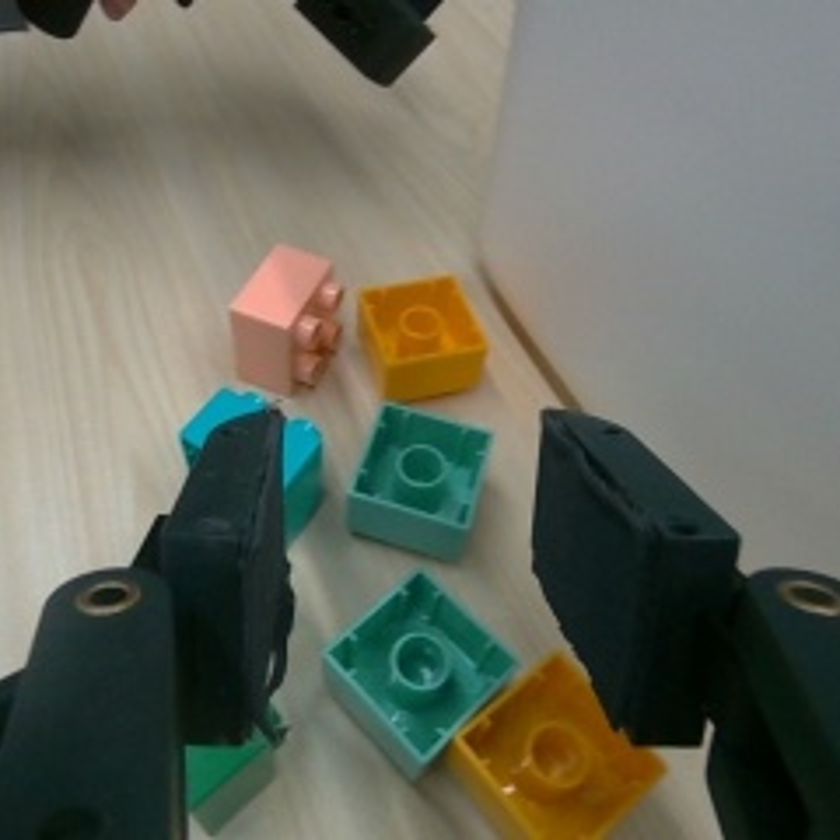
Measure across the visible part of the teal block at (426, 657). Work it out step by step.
Actual size ≈ 3.4 cm
Edge pixels: (361, 723), (468, 616)
Apparent size = √((468 − 361)² + (723 − 616)²) = 151 px
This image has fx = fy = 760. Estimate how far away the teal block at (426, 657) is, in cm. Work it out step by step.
Depth = focal length × actual size / apparent size = 760 × 3.4 / 151 = 17.1 cm
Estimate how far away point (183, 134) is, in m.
0.323
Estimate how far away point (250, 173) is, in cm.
30.8
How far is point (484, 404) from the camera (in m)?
0.238
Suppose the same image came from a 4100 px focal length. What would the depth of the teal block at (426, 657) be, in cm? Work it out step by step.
Depth = focal length × actual size / apparent size = 4100 × 3.4 / 151 = 92.3 cm
